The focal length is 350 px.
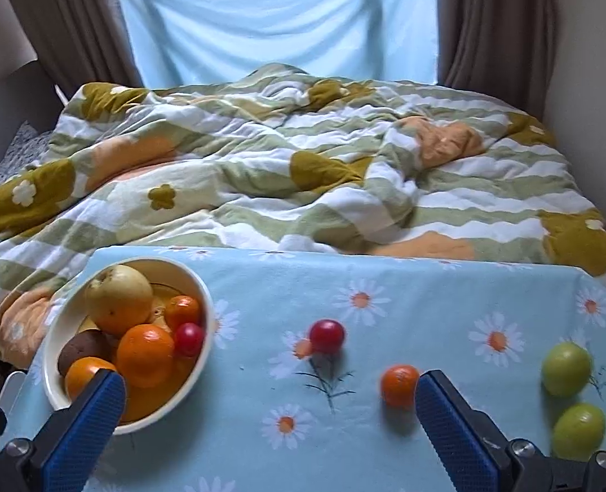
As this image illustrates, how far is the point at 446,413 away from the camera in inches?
3.39

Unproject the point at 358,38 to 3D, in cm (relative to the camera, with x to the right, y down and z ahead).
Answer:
(24.8, -86.3, 124.4)

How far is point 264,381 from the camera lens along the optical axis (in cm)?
28.9

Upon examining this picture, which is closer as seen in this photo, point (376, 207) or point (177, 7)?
point (376, 207)

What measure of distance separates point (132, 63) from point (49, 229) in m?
0.932

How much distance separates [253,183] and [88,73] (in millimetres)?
1083

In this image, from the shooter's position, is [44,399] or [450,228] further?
[450,228]

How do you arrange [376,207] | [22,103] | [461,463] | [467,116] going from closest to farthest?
[461,463]
[376,207]
[467,116]
[22,103]

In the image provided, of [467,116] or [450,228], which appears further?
[467,116]

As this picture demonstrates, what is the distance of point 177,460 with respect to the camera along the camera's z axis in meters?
0.239

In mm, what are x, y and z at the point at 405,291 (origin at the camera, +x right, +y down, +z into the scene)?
(106, 45, 342)

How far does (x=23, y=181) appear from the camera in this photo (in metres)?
0.710

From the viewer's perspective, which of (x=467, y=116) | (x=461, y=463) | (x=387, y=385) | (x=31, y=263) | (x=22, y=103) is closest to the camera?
(x=461, y=463)

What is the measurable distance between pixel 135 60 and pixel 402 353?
1.562 m

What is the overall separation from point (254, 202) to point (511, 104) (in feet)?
3.817

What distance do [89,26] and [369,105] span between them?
116.0 centimetres

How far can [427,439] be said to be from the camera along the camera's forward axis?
0.240 metres

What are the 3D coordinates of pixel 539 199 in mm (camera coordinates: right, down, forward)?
(541, -116, 650)

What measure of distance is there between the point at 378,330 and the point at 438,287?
8.5cm

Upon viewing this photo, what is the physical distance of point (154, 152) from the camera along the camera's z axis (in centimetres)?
83.9

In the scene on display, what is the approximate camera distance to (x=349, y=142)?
88.5 cm

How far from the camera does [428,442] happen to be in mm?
238

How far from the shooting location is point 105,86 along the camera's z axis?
0.942m
